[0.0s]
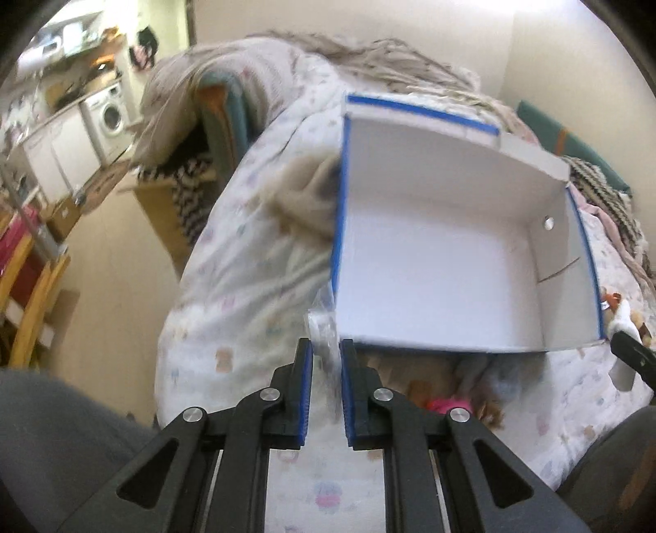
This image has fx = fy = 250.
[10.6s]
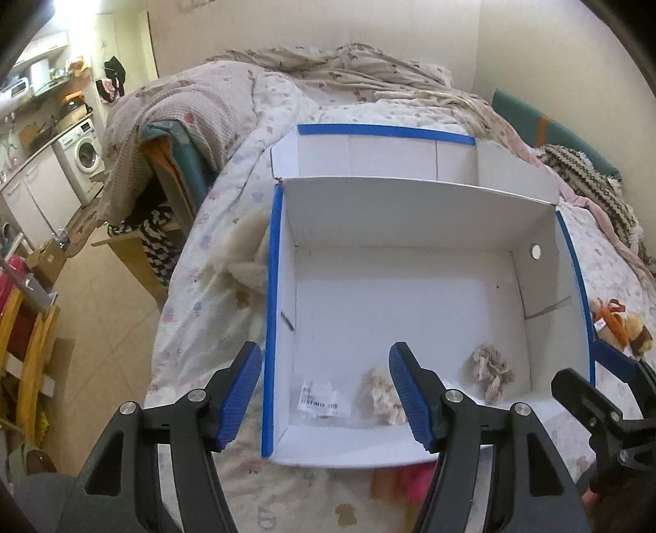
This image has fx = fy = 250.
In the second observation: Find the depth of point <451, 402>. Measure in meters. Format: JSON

{"answer_m": 0.067}

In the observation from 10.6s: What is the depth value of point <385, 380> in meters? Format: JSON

{"answer_m": 0.252}

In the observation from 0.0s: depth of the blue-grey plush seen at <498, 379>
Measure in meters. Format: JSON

{"answer_m": 0.198}

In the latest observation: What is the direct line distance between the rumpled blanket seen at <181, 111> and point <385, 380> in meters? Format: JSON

{"answer_m": 0.547}

